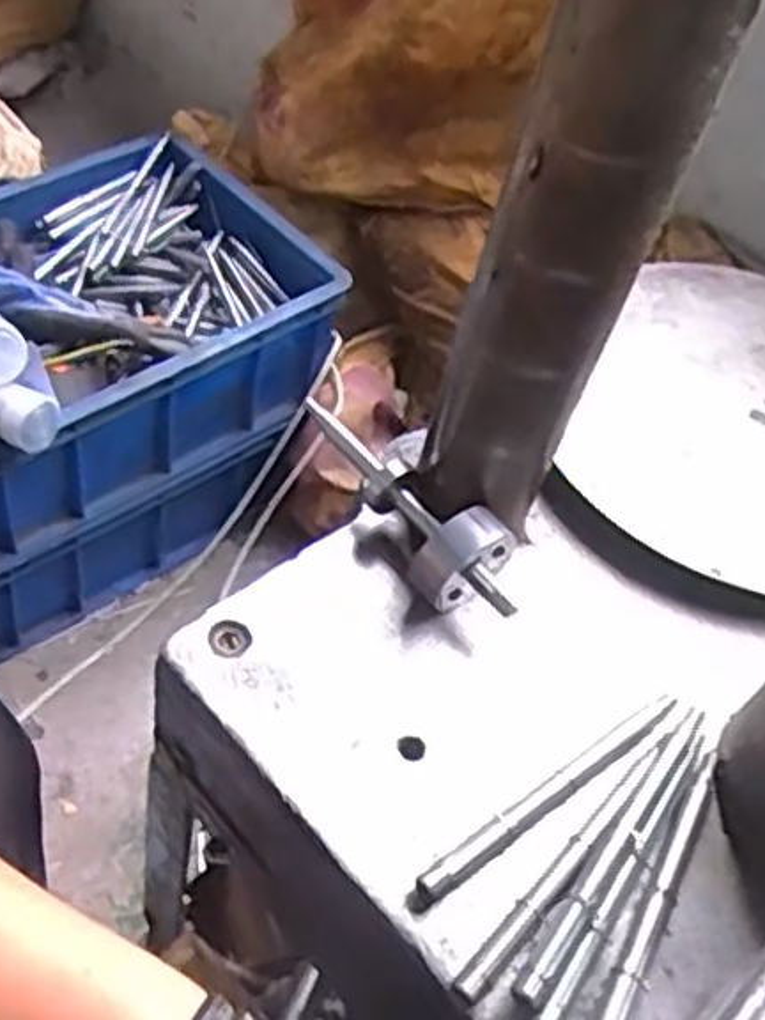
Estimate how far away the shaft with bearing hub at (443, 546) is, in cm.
55.1
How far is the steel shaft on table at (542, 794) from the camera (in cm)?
48.0
